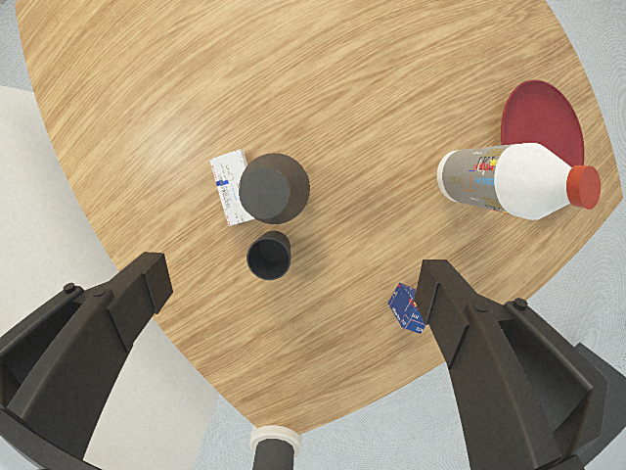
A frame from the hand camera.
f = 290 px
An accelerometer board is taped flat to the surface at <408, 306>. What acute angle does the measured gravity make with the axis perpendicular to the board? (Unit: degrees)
Approx. 89 degrees
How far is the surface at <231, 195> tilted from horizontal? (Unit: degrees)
Approx. 0 degrees
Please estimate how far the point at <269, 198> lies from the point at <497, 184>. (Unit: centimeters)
Approx. 18.6cm
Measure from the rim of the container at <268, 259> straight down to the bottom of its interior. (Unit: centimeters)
Approx. 5.0cm
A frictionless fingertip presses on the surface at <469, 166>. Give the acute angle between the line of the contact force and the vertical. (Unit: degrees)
Approx. 90 degrees
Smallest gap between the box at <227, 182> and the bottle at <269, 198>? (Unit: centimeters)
Approx. 1.0cm
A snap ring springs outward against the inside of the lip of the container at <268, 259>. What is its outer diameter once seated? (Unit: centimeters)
Approx. 4.2cm
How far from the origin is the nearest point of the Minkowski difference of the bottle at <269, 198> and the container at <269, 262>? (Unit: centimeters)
Approx. 2.6cm
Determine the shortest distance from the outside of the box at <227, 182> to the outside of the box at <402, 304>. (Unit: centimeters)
Approx. 19.1cm
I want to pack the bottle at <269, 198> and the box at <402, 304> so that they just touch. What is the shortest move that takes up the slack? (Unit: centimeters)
Approx. 16.0cm
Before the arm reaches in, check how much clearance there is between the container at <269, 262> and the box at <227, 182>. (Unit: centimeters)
Approx. 1.9cm
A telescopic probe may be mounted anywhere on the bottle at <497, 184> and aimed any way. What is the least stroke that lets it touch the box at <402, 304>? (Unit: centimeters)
Approx. 12.3cm
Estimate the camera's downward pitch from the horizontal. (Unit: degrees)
Approx. 78 degrees
